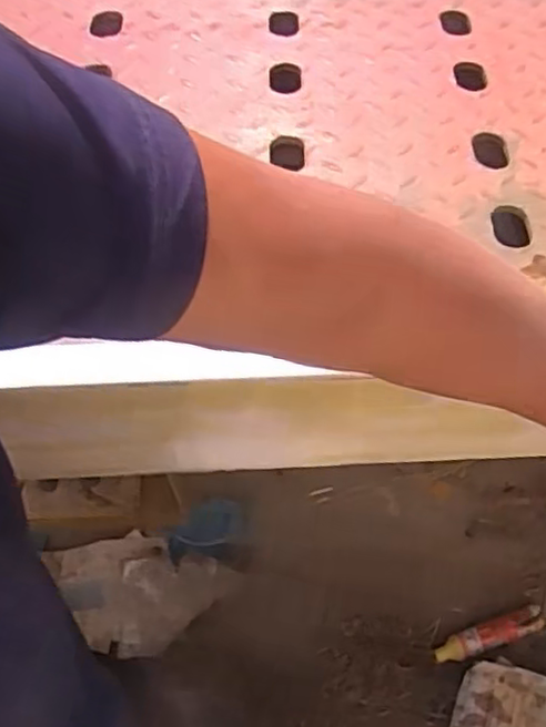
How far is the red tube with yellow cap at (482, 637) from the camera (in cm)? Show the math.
Opposite edges: (433, 657), (542, 614)
Physical span: about 23.5 cm
Apparent span = sqrt((542 - 433)^2 + (657 - 614)^2) = 117 px
Focal length: about 720 px
Distance from the camera = focal length * physical span / apparent span = 720 * 23.5 / 117 = 144.6 cm
